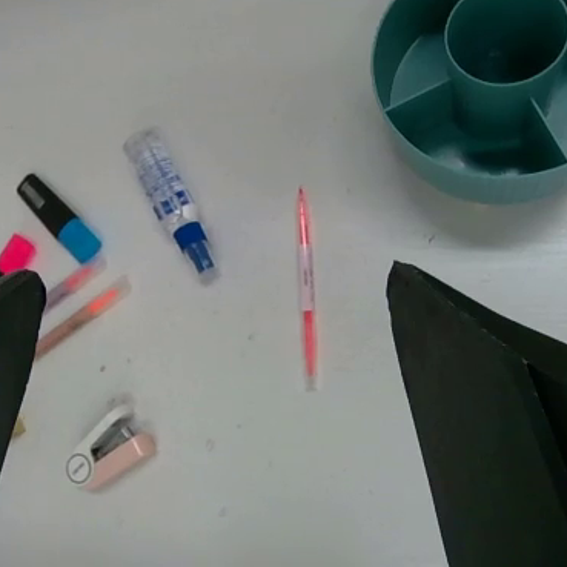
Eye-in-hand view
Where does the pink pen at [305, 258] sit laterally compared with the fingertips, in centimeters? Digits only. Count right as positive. 5.8
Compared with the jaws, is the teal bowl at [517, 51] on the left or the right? right
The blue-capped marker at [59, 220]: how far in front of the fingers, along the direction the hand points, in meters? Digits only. 0.242
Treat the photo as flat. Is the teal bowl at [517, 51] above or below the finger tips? Above
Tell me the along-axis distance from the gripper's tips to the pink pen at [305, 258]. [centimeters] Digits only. 17.6
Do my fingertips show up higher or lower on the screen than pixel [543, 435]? Higher
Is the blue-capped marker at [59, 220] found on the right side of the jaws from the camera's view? No
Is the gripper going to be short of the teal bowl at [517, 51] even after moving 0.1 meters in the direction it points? Yes
